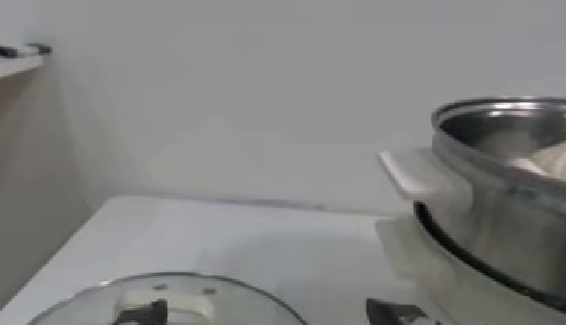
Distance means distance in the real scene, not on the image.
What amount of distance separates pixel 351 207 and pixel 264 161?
146 millimetres

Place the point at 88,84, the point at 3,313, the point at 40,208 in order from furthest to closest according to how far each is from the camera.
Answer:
1. the point at 40,208
2. the point at 88,84
3. the point at 3,313

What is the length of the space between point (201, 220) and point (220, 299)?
0.650 feet

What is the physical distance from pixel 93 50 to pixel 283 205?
35.3 cm

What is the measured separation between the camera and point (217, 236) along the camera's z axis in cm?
65.1

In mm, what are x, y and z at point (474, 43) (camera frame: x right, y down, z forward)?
(243, -151, 667)

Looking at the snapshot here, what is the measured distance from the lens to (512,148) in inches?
18.93

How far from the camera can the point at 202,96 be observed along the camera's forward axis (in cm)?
70.9

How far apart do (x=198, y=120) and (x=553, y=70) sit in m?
0.47

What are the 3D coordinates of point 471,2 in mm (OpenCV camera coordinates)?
(232, -198, 651)

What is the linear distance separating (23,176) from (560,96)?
78.5 cm

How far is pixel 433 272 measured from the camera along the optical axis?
344mm

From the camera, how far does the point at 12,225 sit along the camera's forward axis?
792 millimetres

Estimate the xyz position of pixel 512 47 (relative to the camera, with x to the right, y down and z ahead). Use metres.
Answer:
(0.290, -0.145, 0.666)

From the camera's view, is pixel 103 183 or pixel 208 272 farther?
pixel 103 183

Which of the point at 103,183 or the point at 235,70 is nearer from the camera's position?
the point at 235,70

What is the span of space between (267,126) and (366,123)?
138 mm

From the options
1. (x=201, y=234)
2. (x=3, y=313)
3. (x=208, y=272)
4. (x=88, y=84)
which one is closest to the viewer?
(x=3, y=313)

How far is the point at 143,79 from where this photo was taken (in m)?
0.70

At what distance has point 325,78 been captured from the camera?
692 mm

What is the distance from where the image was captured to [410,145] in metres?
0.72

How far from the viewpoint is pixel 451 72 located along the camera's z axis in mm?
681

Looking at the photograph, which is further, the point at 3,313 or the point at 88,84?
the point at 88,84
